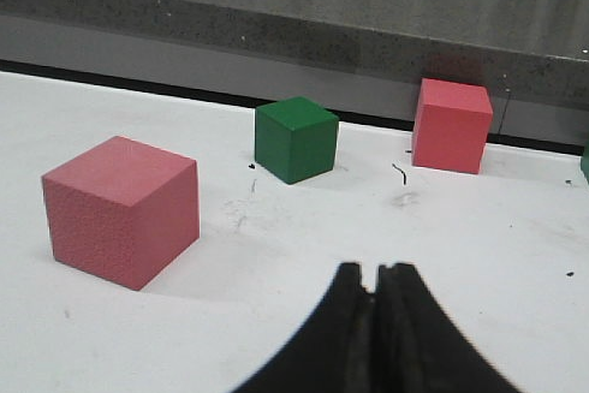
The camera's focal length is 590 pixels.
Input: What does the dark green cube near (295, 140) measure across? Report lengths in inches. Answer in a sentence.
Output: For the dark green cube near (295, 140), the width is 2.5 inches.
Input: open gripper how much for the large pink cube near (122, 212)? Report lengths in inches. Answer in a sentence.
Output: The real-world width of the large pink cube near (122, 212) is close to 3.7 inches.
Input: In this image, which is closer: the dark green cube near (295, 140) or the large pink cube near (122, 212)? Answer in a sentence.
Output: Comparing how far the dark green cube near (295, 140) and the large pink cube near (122, 212) are from the camera, the nearer is the large pink cube.
